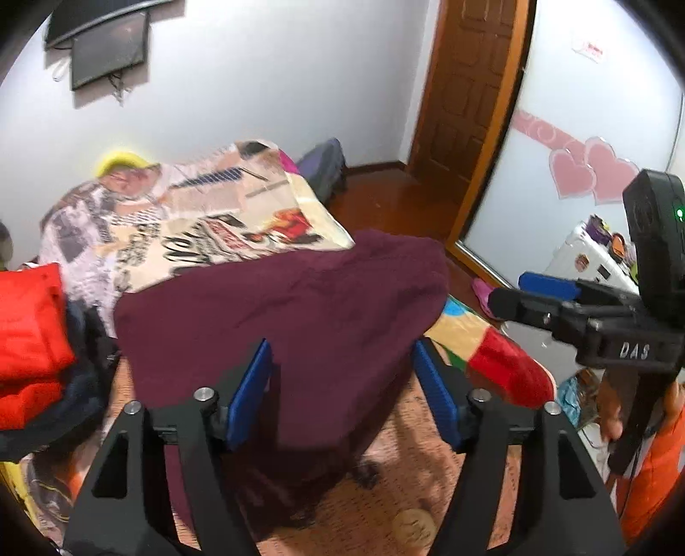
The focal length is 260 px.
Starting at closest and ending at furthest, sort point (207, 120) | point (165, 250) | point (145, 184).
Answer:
point (165, 250) < point (145, 184) < point (207, 120)

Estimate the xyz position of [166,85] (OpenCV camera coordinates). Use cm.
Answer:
(-82.4, -88.8, 76.0)

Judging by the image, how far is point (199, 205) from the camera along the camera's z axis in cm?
53.3

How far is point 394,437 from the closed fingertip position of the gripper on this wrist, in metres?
0.121

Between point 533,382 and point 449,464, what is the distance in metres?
0.183

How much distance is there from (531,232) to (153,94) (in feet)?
5.948

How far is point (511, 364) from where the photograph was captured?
0.270m

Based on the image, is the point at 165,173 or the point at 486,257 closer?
the point at 165,173

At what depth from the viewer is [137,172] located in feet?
1.671

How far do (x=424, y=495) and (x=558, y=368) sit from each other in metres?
0.902

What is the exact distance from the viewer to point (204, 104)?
3.149 feet

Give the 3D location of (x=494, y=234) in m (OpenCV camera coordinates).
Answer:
(0.704, -0.196, 1.073)

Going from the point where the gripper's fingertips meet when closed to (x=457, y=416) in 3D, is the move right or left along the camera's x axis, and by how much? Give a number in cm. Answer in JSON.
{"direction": "right", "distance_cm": 3.6}

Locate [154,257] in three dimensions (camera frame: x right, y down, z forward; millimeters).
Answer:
(-289, -30, 327)

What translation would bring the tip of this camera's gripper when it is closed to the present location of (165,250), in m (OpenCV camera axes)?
(-0.279, -0.076, 0.211)

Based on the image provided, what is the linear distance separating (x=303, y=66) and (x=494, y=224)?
4.288 feet

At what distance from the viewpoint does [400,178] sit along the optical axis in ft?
6.665

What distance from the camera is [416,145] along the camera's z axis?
185.2cm

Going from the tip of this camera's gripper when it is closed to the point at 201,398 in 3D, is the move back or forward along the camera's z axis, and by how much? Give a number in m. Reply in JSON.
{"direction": "back", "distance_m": 0.061}

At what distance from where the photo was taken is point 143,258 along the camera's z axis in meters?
0.323

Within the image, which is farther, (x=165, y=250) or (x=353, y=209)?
(x=353, y=209)

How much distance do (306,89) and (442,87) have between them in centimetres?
97.5

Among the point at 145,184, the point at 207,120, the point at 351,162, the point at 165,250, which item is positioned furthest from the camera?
the point at 351,162

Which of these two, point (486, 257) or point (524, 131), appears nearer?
point (524, 131)

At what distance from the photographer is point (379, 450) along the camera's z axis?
0.175 m

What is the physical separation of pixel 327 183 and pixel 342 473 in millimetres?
1426

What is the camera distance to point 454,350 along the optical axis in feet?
0.972
